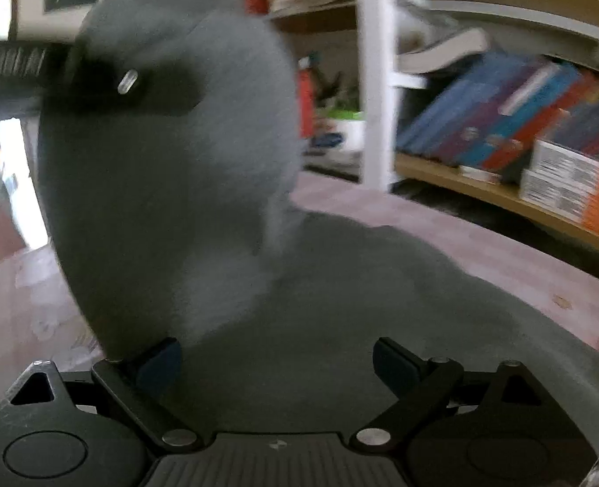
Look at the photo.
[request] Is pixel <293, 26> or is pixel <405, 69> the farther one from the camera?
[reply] Pixel <293, 26>.
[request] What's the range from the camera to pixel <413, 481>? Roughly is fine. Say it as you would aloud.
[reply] Four centimetres.
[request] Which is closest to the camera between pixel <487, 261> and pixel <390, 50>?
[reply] Pixel <487, 261>.
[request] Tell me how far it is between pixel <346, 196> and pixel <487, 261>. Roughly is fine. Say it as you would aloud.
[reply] Twenty-one centimetres.
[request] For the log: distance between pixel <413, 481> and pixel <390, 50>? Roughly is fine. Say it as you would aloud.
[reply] Forty-five centimetres.
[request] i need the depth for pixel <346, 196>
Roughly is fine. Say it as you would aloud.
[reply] Forty-five centimetres.
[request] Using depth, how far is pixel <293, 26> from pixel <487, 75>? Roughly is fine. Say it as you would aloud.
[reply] Forty-nine centimetres.
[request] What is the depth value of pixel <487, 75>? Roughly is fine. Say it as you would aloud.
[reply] Thirty-six centimetres.
